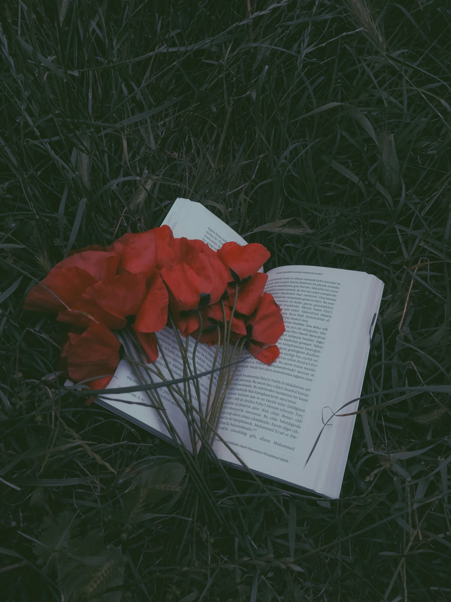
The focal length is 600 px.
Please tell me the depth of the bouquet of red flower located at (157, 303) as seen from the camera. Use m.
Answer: The depth is 0.478 metres.
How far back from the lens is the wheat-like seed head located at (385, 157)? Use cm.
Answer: Around 60.8 centimetres.
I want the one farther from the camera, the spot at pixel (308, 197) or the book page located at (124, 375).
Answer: The spot at pixel (308, 197) sits farther back.
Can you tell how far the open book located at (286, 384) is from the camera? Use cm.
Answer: It's 54.8 centimetres away.
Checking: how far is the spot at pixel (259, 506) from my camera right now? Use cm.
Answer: Approximately 54.8 centimetres.
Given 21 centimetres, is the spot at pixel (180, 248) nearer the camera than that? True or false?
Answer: False
